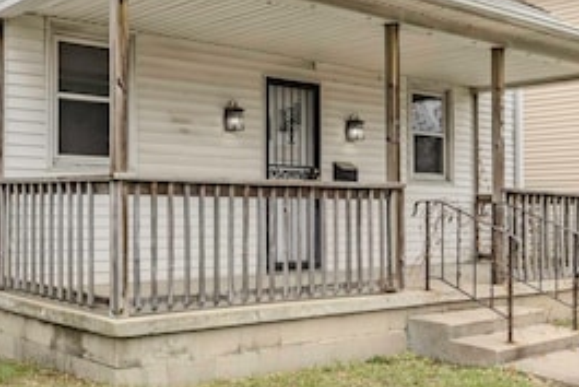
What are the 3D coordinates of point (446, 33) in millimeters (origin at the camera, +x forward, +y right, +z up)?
(7802, 1422, 1496)

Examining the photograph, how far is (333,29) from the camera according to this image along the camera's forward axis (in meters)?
7.62

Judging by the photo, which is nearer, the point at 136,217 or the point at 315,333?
the point at 136,217

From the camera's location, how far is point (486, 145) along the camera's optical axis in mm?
11829

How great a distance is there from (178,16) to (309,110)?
280cm

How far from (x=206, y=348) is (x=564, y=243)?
492 centimetres

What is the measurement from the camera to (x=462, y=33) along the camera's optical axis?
25.8 ft

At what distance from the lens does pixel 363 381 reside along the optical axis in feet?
19.6

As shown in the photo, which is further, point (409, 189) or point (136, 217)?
point (409, 189)

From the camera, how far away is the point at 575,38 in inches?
353

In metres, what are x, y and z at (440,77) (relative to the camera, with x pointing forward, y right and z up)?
(10.70, 1.86, 1.49)

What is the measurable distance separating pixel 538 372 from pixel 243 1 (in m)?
3.52

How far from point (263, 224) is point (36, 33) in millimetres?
2598

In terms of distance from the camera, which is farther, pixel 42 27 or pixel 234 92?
pixel 234 92

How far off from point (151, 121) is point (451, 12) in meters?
2.89

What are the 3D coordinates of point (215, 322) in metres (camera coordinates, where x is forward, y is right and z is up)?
(5.63, -0.52, -0.88)

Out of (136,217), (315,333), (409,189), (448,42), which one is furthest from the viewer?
(409,189)

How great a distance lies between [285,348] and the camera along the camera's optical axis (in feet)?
20.3

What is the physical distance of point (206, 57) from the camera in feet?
26.5

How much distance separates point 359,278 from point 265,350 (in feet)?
3.80

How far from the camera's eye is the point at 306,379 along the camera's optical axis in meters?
5.95

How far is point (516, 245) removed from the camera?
8.52 meters

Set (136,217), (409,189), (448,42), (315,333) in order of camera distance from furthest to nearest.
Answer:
(409,189) > (448,42) > (315,333) > (136,217)
